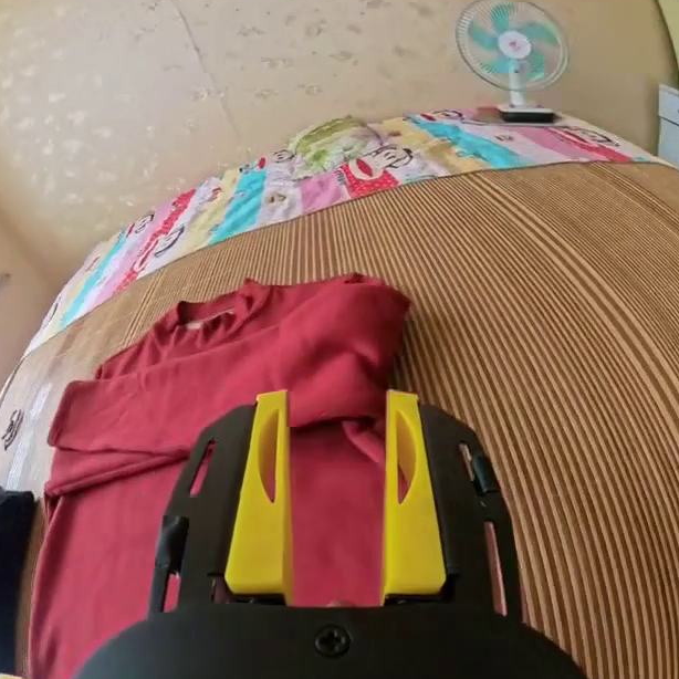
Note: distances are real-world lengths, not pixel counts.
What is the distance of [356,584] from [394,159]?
0.86m

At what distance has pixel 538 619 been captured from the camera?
0.12 metres

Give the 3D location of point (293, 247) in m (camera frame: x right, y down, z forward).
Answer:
(-0.079, -0.163, 0.539)

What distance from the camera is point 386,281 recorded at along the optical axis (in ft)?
1.31

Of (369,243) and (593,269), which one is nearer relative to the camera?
(593,269)

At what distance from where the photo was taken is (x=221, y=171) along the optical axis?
1252 mm

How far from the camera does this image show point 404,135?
885mm

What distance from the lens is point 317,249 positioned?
506 mm

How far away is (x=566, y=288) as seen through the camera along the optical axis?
311mm

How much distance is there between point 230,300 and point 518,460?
0.41 metres

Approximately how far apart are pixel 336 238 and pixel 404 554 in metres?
0.51

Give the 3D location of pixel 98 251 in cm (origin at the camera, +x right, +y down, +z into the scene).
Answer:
(-117.1, -49.1, 126.0)

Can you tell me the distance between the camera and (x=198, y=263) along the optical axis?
2.082ft

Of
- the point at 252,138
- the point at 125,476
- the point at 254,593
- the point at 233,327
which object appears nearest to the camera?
the point at 254,593

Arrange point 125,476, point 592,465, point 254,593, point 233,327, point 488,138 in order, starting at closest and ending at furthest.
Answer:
point 254,593
point 592,465
point 125,476
point 233,327
point 488,138

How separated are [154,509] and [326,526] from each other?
17.7 cm

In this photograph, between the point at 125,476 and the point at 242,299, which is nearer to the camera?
the point at 125,476

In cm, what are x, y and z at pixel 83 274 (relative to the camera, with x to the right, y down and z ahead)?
(-113.5, -34.7, 112.1)

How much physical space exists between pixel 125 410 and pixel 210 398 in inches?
5.37

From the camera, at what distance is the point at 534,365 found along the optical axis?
25.6cm

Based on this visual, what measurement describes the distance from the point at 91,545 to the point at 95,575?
3.6cm

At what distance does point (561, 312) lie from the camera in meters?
0.29

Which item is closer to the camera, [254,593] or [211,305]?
[254,593]
